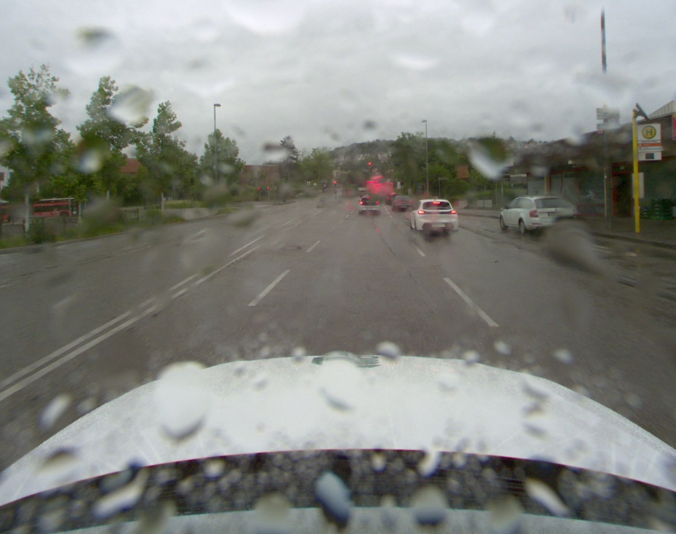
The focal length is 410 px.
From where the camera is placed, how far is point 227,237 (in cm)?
1590

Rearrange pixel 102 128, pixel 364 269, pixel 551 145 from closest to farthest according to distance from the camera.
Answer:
pixel 364 269 → pixel 102 128 → pixel 551 145

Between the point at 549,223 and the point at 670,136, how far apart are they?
574 cm

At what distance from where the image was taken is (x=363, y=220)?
2447cm

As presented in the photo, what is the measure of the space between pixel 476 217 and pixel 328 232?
37.7ft

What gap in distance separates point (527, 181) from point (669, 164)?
1062cm

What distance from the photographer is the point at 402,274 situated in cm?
827

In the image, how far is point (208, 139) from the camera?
37438mm

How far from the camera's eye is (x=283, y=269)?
29.1 ft

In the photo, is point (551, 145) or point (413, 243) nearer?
point (413, 243)

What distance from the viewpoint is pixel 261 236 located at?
1611 centimetres

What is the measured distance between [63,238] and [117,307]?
37.4ft

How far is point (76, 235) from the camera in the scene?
1602cm

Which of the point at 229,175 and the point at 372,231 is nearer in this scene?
the point at 372,231

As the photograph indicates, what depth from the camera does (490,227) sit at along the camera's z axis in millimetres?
18781

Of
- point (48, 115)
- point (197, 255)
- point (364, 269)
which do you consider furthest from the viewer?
point (48, 115)

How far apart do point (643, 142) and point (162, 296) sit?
14.9 metres

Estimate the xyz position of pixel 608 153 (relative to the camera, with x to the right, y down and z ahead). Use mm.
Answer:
(12897, -5309, 18851)

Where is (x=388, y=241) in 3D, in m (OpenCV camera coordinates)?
(1.70, -0.87, 13.72)

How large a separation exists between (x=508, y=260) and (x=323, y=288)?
4.88m

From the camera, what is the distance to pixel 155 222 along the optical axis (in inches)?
880

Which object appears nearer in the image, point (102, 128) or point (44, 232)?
point (44, 232)

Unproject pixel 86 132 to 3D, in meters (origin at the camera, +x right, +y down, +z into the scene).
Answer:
(-12.09, -6.38, 18.95)
